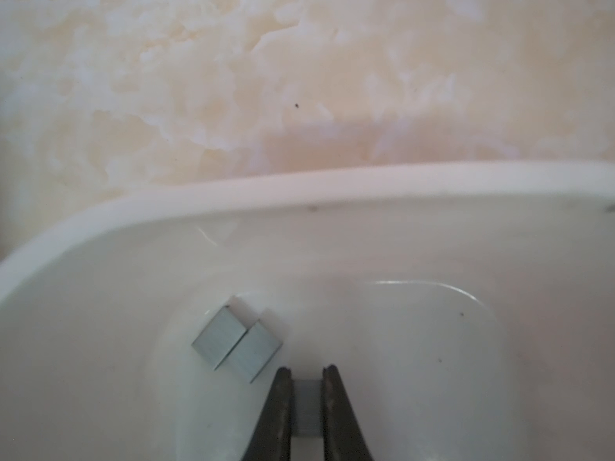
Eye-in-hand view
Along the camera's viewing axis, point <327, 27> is 12.5cm out.
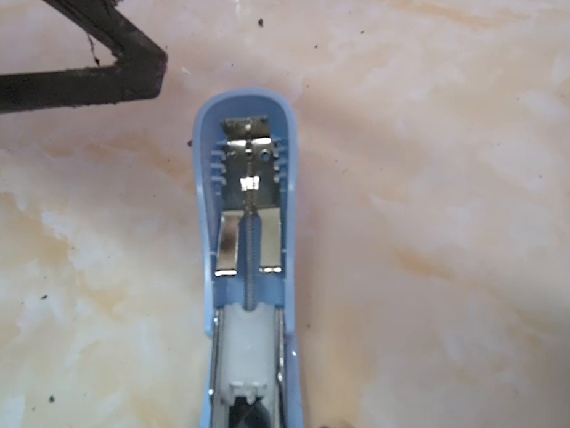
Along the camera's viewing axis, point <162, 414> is 10.5cm out.
